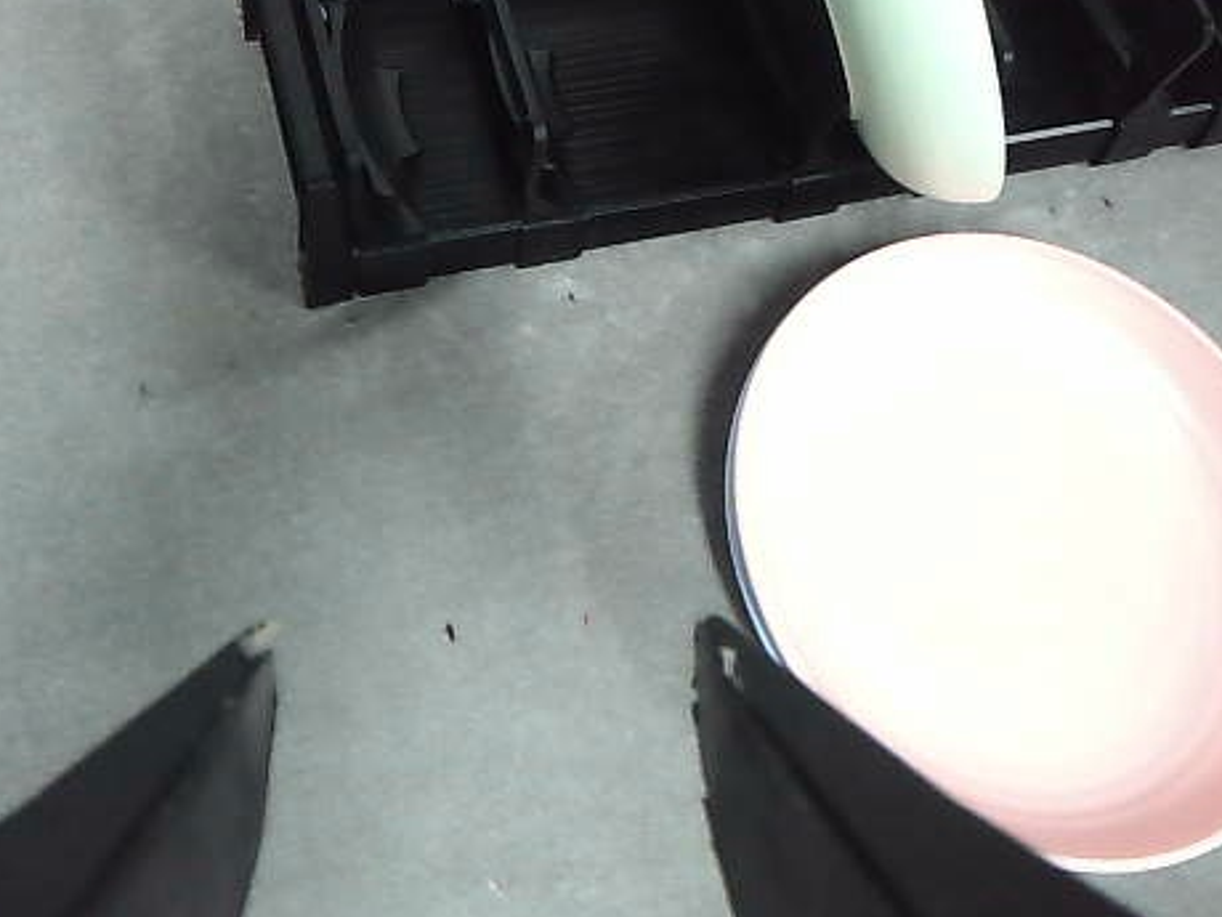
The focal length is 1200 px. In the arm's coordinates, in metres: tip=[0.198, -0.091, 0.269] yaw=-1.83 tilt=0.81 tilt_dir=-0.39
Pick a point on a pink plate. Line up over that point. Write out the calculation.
Pink plate: at (1026, 532)
Going straight down, the gripper lands at: (380, 843)
Offset right in the image ≈ 0.212 m
Offset up in the image ≈ 0.095 m
Image right, in the arm's axes = (cos(yaw), sin(yaw)) = (cos(-1.83), sin(-1.83)) = (-0.256, -0.967)
Image up, in the arm's axes = (-sin(yaw), cos(yaw)) = (0.967, -0.256)
Move = offset right · image right + offset up · image up = 0.212 · (-0.256, -0.967) + 0.095 · (0.967, -0.256) = (0.038, -0.229) m
Target = tip + move = (0.198, -0.091) + (0.038, -0.229) = (0.236, -0.320) m
Distance to move = √(0.038² + (-0.229)²) = 0.232 m
Lined up before the move (within 0.02 m)? 0.232 ≥ 0.02, so no
